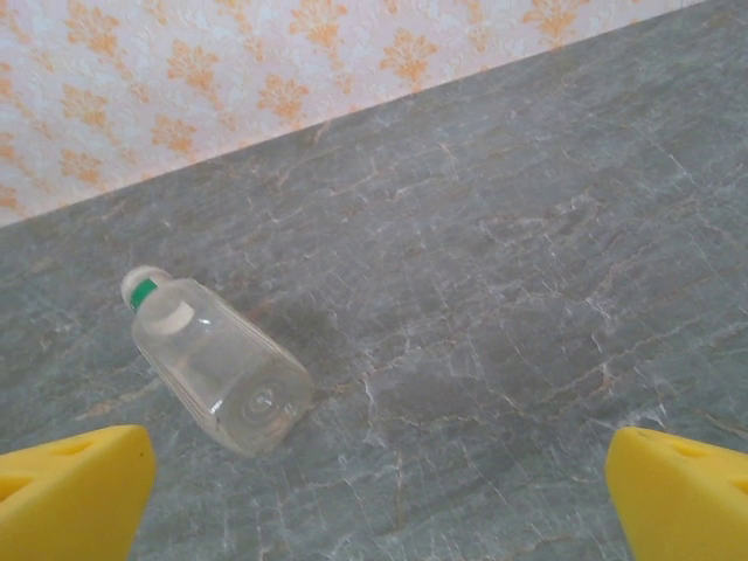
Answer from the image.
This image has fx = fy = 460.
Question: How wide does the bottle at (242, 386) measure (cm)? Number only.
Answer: 5.6

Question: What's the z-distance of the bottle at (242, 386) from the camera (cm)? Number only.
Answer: 24.1

